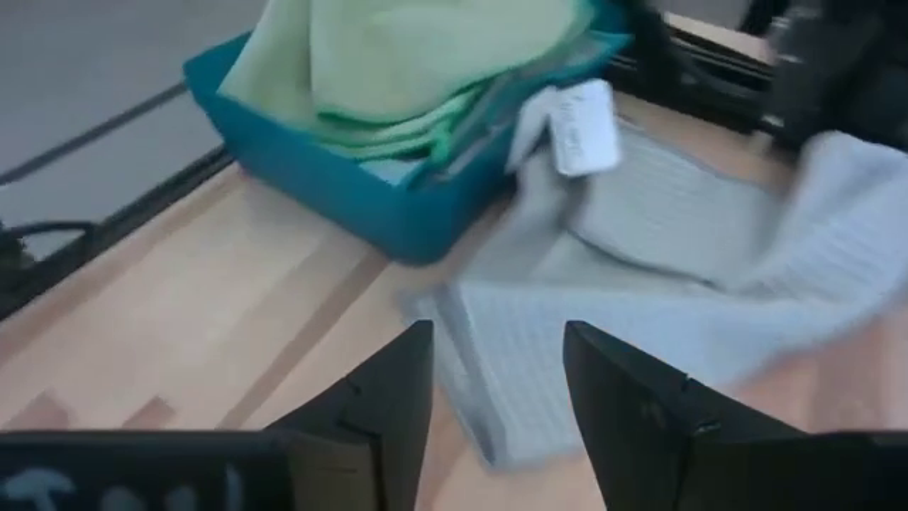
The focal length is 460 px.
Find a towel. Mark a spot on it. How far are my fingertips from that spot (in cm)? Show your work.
Where the fingertips would meet: pixel (499, 336), depth ~ 10.9 cm
Towel: pixel (724, 271), depth ~ 25.3 cm
Forward = object depth - fingertip depth = 25.3 - 10.9 = 14.4 cm
Right of the fingertips ~ 13.8 cm
Down from the fingertips ~ -1.1 cm
Total distance = sqrt(forward**2 + right**2 + down**2) = sqrt(14.4**2 + 13.8**2 + (-1.1)**2) = 20.0 cm
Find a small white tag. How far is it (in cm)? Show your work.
Position in the image: (582, 118)
Opposite edges: (578, 86), (589, 173)
Size in pixels = sqrt((589 - 578)**2 + (173 - 86)**2) = 88 px
Actual size ~ 5.1 cm
Distance = focal length * actual size / size in pixels = 460 * 5.1 / 88 = 26.7 cm
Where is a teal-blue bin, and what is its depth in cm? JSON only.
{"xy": [412, 220], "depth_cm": 23.2}
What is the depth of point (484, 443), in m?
0.202
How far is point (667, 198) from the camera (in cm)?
28.0
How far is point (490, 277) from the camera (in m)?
0.236
